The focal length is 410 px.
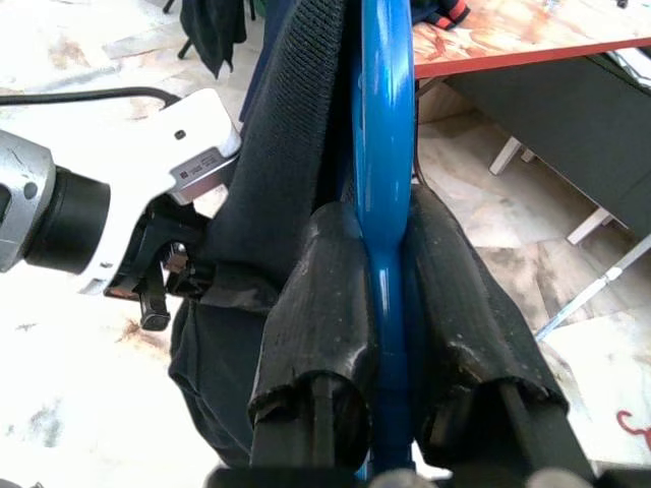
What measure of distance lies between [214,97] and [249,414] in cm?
15.5

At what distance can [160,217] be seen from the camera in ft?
0.618

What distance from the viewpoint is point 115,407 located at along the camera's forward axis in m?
0.805

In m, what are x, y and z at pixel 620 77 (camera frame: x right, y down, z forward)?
(0.755, -0.416, 1.042)

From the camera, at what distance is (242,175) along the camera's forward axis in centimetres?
13.4

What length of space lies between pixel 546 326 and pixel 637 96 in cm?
62.9

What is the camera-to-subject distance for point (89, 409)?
796 millimetres

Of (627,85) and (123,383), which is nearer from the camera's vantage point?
(123,383)

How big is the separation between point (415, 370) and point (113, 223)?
0.162 meters

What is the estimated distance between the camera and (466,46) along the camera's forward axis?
50.3 cm

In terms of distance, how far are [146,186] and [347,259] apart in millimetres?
145

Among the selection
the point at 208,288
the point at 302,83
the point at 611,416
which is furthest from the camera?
the point at 611,416

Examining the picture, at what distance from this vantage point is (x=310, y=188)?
0.113 metres

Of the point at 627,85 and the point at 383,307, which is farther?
the point at 627,85

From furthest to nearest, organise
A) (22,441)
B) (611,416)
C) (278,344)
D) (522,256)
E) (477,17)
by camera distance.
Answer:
(522,256) → (611,416) → (22,441) → (477,17) → (278,344)

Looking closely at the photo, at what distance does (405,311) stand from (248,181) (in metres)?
0.079

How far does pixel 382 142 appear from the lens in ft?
0.215

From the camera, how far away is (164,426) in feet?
2.628

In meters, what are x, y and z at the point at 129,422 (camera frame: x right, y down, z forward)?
(-0.382, 0.355, 0.796)

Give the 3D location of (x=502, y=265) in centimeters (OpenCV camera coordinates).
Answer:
(51.6, 7.4, 118.9)

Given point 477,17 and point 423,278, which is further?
point 477,17

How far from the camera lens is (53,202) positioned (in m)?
0.172

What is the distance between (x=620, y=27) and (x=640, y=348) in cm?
83.2
